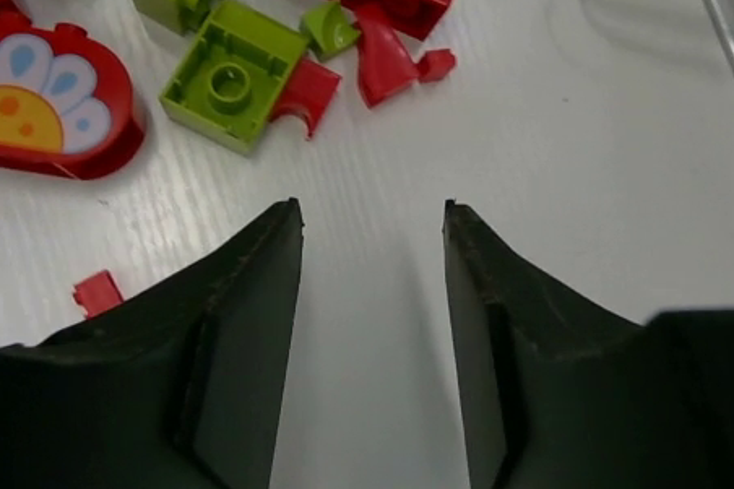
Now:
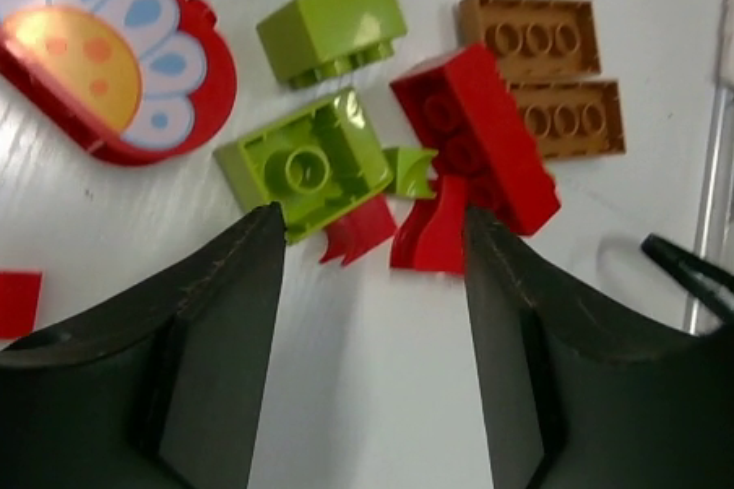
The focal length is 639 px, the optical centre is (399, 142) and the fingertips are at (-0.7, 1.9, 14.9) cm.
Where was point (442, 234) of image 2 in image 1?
[388, 58]
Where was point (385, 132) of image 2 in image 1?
[289, 8]
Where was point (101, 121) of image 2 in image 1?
[42, 150]
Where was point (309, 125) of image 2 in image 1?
[220, 48]
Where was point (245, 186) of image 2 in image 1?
[196, 123]
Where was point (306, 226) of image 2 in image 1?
[255, 122]
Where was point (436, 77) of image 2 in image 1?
out of view
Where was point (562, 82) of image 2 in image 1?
out of view
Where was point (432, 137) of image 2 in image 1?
out of view
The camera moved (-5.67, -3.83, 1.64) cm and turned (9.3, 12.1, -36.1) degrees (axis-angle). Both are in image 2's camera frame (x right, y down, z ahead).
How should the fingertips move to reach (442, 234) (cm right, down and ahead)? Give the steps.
In image 1: (388, 58)
Lens distortion: small
Corrected for the turn = (388, 58) rotated by (-9.3, -12.1, 36.1) degrees = (281, 123)
Disparity in x = 281 − 442 = -161 px
Pixels from centre = 281 − 399 = -118 px
Depth = (focal length × move right − pixels from centre × move ahead) ÷ disparity = (639 × (-5.67) − (-118) × 1.64) ÷ (-161) = (-3623.13 − (-193.52)) ÷ (-161) = -3429.61 ÷ (-161) = 21.3 cm
Right of the camera = (x − centre x) × depth ÷ focal length = (442 − 399) × 21.3 ÷ 639 = 1.4 cm
Down from the camera = (y − centre y) × depth ÷ focal length = (234 − 142) × 21.3 ÷ 639 = 3.1 cm
Offset = (right, down, depth) − fingertips = (1.4, 3.1, 21.3) − (-0.7, 1.9, 14.9) = (2.1, 1.2, 6.4) cm
Between the fingers? no
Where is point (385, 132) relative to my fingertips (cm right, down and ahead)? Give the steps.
In image 1: (289, 8)
Lens distortion: small
Corrected for the turn = (289, 8) rotated by (-9.3, -12.1, 36.1) degrees = (230, 23)
Disparity in x = 230 − 385 = -155 px
Pixels from centre = 230 − 399 = -169 px
Depth = (focal length × move right − pixels from centre × move ahead) ÷ disparity = (639 × (-5.67) − (-169) × 1.64) ÷ (-155) = (-3623.13 − (-277.16)) ÷ (-155) = -3345.97 ÷ (-155) = 21.6 cm
Right of the camera = (x − centre x) × depth ÷ focal length = (385 − 399) × 21.6 ÷ 639 = -0.5 cm
Down from the camera = (y − centre y) × depth ÷ focal length = (132 − 142) × 21.6 ÷ 639 = -0.3 cm
Offset = (right, down, depth) − fingertips = (-0.5, -0.3, 21.6) − (-0.7, 1.9, 14.9) = (0.2, -2.2, 6.7) cm
Between the fingers? no
